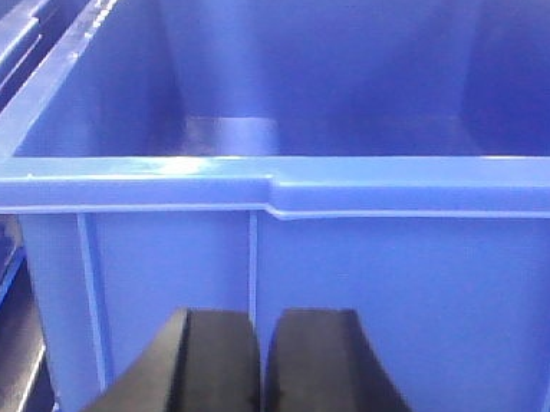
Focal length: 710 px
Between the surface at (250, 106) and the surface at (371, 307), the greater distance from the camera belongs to the surface at (250, 106).
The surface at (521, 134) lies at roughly 23.1 inches from the camera.
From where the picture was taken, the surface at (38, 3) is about 19.6 inches away.
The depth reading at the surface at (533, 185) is 10.6 inches.
